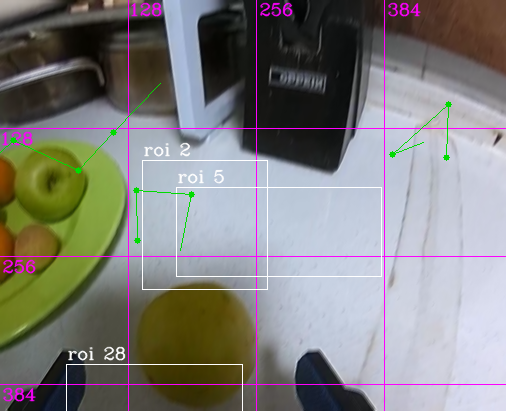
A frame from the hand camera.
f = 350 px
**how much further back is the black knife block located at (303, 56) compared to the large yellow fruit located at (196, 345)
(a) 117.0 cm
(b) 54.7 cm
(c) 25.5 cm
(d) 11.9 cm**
d

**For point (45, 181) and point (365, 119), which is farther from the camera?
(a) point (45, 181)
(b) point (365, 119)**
b

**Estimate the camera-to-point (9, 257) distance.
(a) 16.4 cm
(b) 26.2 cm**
a

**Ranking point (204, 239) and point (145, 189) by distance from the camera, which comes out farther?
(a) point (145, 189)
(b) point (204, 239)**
a

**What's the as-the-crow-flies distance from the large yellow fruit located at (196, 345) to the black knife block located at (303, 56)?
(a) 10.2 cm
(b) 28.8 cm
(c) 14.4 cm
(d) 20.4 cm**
d

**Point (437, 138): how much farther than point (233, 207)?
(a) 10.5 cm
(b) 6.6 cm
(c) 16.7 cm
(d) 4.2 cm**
a

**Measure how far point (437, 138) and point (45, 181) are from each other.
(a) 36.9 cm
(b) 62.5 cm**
a

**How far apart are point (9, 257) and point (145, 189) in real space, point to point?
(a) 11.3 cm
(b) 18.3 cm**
a

